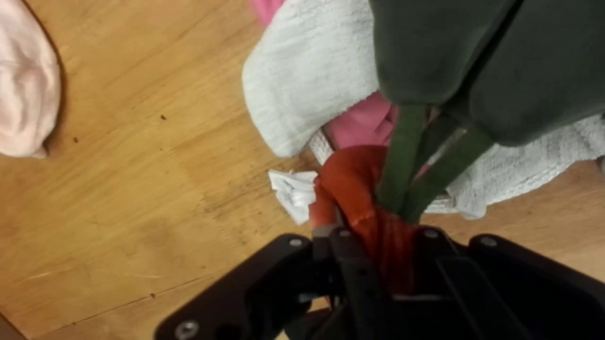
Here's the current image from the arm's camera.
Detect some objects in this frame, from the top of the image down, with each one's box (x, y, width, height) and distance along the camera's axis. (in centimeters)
pink cloth: [0, 0, 60, 158], 26.1 cm
pink cloth: [251, 0, 147, 148], 22.2 cm
white cloth: [242, 0, 363, 218], 19.1 cm

